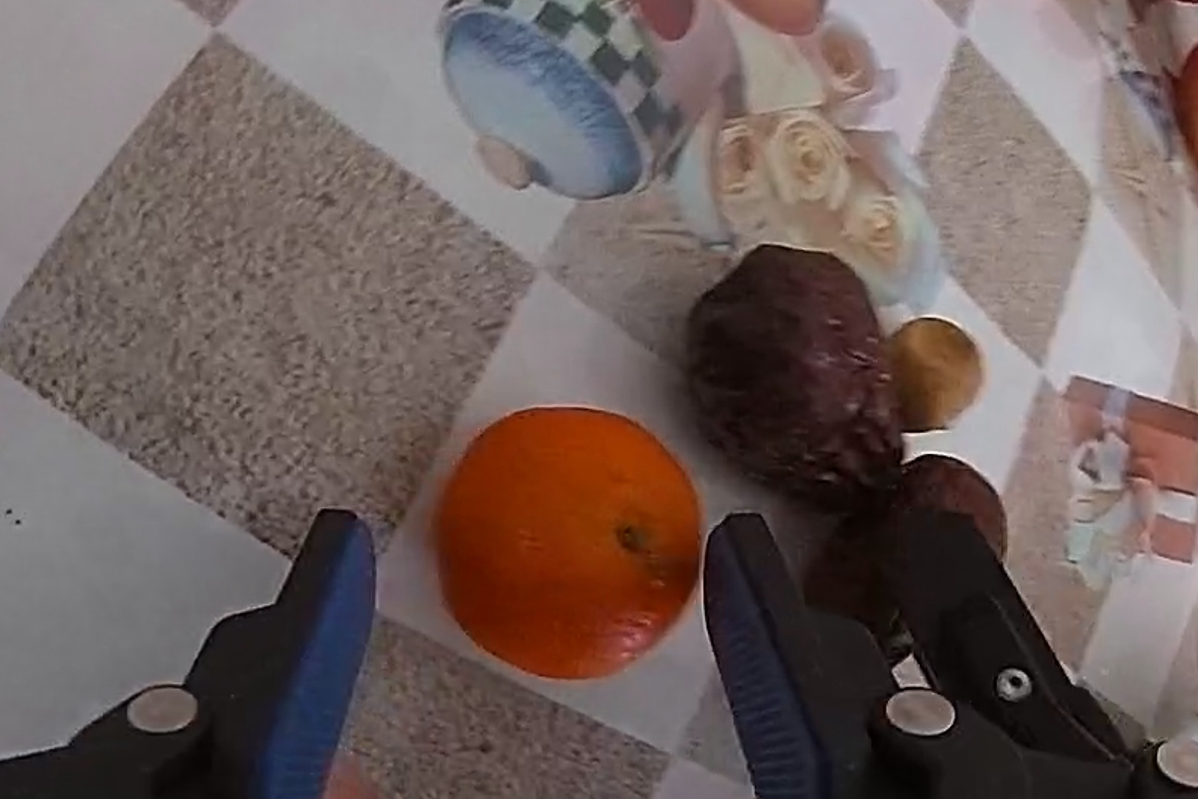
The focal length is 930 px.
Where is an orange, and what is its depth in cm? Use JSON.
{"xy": [569, 542], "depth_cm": 12.1}
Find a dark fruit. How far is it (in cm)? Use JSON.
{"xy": [796, 383], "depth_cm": 14.0}
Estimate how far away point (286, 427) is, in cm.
13.1
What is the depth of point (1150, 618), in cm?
23.2
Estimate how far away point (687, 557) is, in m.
0.129
